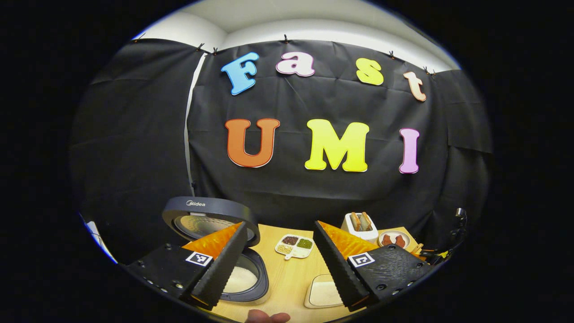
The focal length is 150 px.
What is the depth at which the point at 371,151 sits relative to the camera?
65.5 cm

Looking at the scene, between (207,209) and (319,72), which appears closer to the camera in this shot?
(207,209)

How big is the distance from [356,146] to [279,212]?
22.41 inches

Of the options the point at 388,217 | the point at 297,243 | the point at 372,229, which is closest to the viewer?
the point at 372,229

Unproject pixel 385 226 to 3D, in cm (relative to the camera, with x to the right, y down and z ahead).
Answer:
(60.2, 43.7, 62.9)

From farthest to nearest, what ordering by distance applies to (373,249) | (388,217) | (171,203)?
(388,217) > (171,203) > (373,249)

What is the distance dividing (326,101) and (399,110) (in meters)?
0.460

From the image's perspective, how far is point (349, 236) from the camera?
101mm

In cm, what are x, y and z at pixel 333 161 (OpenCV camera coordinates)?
(24.1, -1.2, 69.6)

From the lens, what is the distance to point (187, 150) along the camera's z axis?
29.38 inches

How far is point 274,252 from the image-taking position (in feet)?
1.559

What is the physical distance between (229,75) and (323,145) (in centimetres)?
76.8

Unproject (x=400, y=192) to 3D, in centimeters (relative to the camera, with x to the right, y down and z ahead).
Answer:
(65.4, 18.7, 60.7)

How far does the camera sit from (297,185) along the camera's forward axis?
724 millimetres

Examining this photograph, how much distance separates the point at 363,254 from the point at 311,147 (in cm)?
67.3

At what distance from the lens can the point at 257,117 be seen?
73.3 centimetres

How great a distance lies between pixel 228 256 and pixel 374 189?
0.780m

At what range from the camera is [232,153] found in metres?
0.763

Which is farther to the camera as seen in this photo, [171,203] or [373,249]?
[171,203]

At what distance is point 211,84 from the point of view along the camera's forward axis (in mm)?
707

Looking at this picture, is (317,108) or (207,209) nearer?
(207,209)

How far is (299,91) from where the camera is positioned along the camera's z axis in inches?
26.97

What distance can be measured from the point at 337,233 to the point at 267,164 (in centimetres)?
66.1
